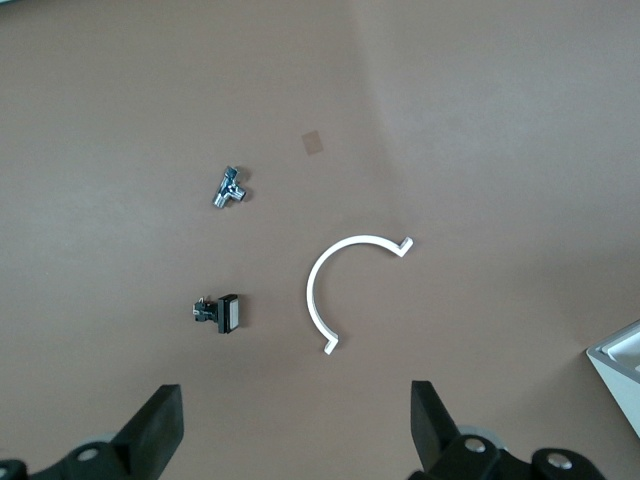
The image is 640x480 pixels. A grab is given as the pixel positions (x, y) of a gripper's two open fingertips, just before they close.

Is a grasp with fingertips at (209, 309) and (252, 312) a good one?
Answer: Yes

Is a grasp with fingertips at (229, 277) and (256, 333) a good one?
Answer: No

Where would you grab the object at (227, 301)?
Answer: [[215, 311], [245, 312]]

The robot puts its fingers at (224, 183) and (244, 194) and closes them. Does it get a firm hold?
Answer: No

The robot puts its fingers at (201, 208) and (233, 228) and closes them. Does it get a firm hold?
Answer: No

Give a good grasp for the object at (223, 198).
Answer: [[216, 182], [251, 201]]

